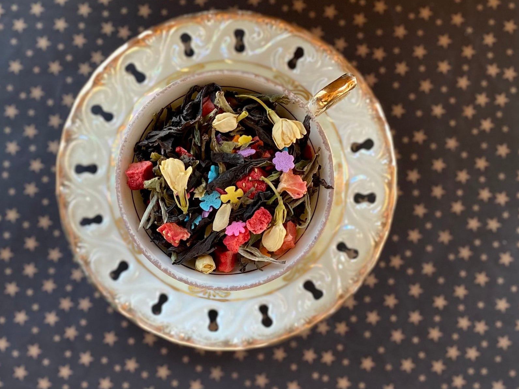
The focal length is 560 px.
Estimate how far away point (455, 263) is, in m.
0.332
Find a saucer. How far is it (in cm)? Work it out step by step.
Position in the image: (279, 293)
Endpoints: (114, 52), (335, 308)
Size in the image = √((335 - 114)² + (308 - 52)²) = 338 px
Real size ≈ 15.5 cm
Distance = focal length × real size / size in the image = 560 × 15.5 / 338 = 25.7 cm
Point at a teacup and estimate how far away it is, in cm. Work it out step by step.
Position in the image: (289, 111)
Endpoints: (142, 252), (350, 75)
Size in the image = √((350 - 142)² + (252 - 75)²) = 273 px
Real size ≈ 11.0 cm
Distance = focal length × real size / size in the image = 560 × 11.0 / 273 = 22.6 cm
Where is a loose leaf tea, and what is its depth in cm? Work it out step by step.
Position in the image: (226, 179)
Endpoints: (129, 184), (327, 183)
Size in the image = √((327 - 129)² + (184 - 183)²) = 198 px
Real size ≈ 7.9 cm
Distance = focal length × real size / size in the image = 560 × 7.9 / 198 = 22.3 cm
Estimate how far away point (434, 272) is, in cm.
33.2
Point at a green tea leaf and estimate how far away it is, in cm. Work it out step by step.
Position in the image: (257, 256)
Endpoints: (238, 250), (285, 263)
Size in the image = √((285 - 238)² + (263 - 250)²) = 49 px
Real size ≈ 1.9 cm
Distance = focal length × real size / size in the image = 560 × 1.9 / 49 = 21.7 cm
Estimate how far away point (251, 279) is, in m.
0.224
